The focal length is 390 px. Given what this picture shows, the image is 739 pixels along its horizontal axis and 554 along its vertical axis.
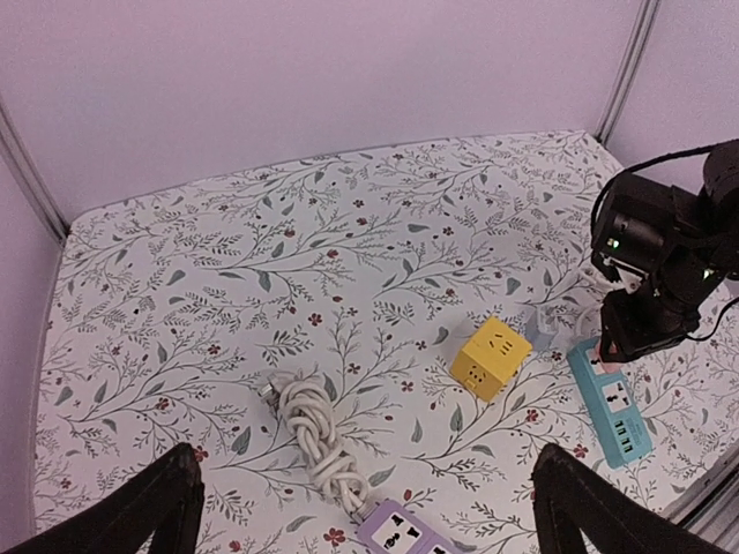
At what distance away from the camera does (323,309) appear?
0.478m

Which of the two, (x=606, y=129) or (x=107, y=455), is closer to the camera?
(x=107, y=455)

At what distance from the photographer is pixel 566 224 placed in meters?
0.589

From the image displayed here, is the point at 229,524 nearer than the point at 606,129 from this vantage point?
Yes

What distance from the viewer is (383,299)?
48.9 centimetres

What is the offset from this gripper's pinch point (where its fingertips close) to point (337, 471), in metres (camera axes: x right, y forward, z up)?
(-0.026, 0.233, -0.129)

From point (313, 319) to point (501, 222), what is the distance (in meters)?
0.326

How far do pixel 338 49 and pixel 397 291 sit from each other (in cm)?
37.2

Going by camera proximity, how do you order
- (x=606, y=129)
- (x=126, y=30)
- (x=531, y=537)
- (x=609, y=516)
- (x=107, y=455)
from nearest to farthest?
(x=609, y=516) → (x=531, y=537) → (x=107, y=455) → (x=126, y=30) → (x=606, y=129)

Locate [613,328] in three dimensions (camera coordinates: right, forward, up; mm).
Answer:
(243, 332, -56)

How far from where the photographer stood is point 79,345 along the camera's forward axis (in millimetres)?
426

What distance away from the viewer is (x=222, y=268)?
51.4 centimetres

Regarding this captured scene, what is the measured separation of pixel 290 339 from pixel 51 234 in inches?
19.54

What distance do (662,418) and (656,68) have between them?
70.5 centimetres

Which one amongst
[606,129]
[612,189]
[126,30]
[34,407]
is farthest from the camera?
[606,129]

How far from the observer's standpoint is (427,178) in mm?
644

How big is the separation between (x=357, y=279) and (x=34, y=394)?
47.8 cm

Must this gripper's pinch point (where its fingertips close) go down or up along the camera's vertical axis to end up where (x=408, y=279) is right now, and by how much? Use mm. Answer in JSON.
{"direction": "up", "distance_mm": 41}

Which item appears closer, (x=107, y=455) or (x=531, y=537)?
(x=531, y=537)

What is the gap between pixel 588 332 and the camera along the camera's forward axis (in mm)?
462

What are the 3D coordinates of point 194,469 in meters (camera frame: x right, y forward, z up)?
(-0.046, 0.090, -0.053)

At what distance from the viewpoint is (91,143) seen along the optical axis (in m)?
0.502

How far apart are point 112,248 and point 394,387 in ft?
1.553

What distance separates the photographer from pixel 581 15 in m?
0.562

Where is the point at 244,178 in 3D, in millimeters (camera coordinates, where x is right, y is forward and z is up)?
(-207, 636, 158)

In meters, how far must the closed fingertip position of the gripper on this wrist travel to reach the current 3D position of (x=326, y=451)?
0.272

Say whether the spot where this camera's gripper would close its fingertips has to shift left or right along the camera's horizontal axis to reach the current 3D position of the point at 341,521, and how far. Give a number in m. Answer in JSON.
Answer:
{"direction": "left", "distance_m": 0.024}
